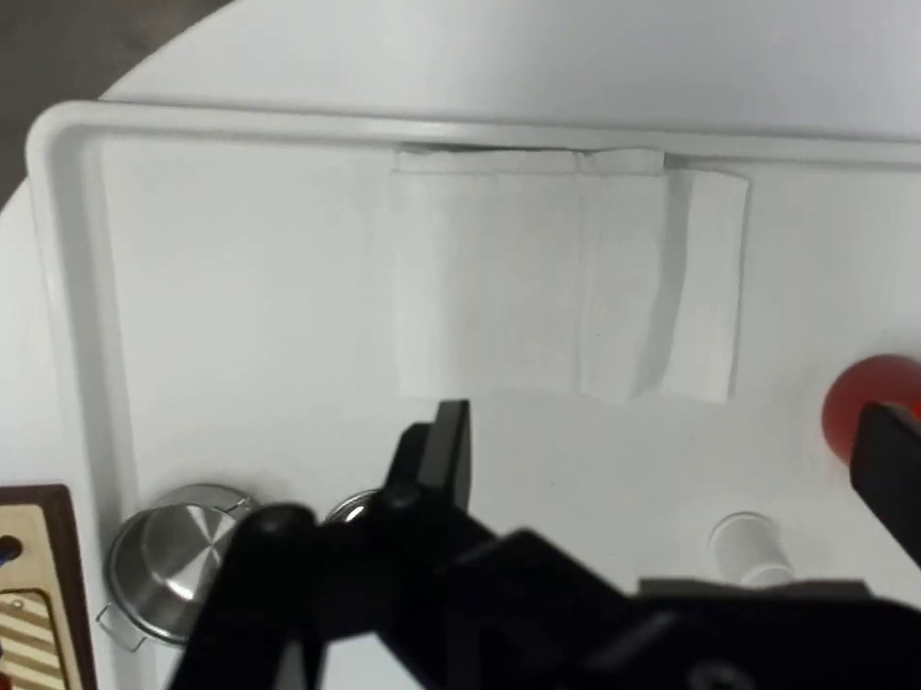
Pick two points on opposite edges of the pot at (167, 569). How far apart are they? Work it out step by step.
Real span ≈ 9.7 cm
Opposite edges: (132, 624), (204, 484)
Span in pixels = √((204 - 132)² + (624 - 484)²) = 157 px
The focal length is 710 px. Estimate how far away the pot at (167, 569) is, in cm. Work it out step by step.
Distance from the camera = focal length × real span / span in pixels = 710 × 9.7 / 157 = 43.9 cm
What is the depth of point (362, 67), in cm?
38.9
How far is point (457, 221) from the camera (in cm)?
39.6
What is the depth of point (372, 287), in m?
0.420
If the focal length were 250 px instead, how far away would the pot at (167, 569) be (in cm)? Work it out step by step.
Distance from the camera = focal length × real span / span in pixels = 250 × 9.7 / 157 = 15.4 cm
